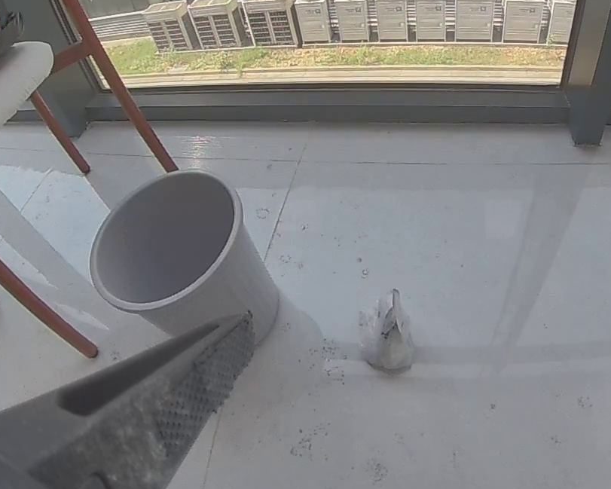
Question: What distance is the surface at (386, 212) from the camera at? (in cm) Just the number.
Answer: 76.7

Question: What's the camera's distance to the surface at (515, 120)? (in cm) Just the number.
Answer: 80.0

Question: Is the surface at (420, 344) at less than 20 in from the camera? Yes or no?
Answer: no

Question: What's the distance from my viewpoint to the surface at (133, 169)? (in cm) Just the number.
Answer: 103.3

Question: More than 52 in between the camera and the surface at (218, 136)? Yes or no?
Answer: no

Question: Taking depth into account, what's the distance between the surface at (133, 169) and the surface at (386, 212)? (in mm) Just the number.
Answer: 677

